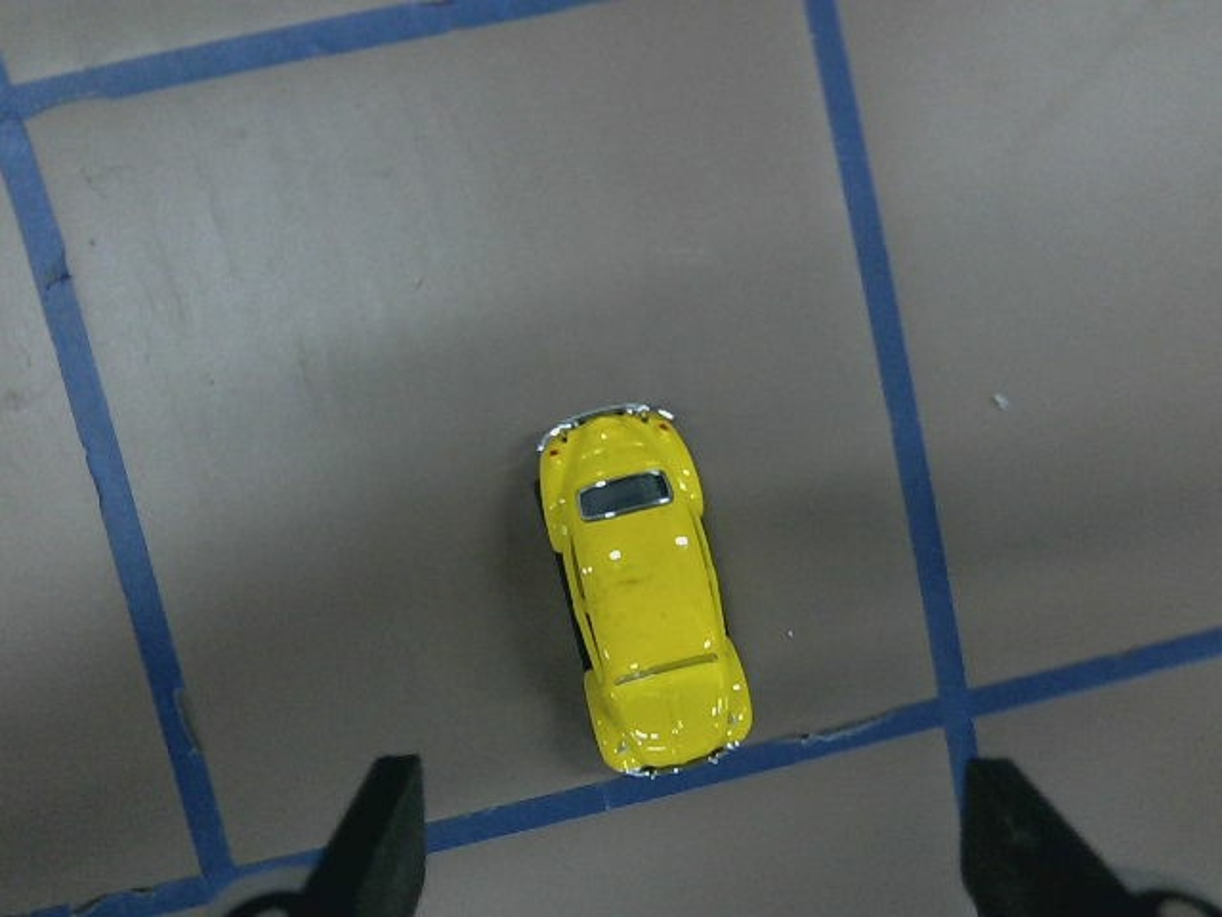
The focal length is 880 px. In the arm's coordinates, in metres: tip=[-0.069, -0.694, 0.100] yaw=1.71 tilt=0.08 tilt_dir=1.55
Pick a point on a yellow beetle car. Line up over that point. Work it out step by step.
Yellow beetle car: at (621, 497)
Where the gripper would land: (640, 645)
Offset right in the image ≈ -0.005 m
Offset up in the image ≈ 0.039 m
Image right, in the arm's axes = (cos(yaw), sin(yaw)) = (cos(1.71), sin(1.71)) = (-0.139, 0.990)
Image up, in the arm's axes = (-sin(yaw), cos(yaw)) = (-0.990, -0.139)
Move = offset right * image right + offset up * image up = -0.005 * (-0.139, 0.990) + 0.039 * (-0.990, -0.139) = (-0.038, -0.010) m
New position = tip + move = (-0.069, -0.694) + (-0.038, -0.010) = (-0.107, -0.704) m
Distance to move = sqrt((-0.038)^2 + (-0.010)^2) = 0.039 m
Lined up before the move (within 0.02 m)? 0.039 >= 0.02, so no
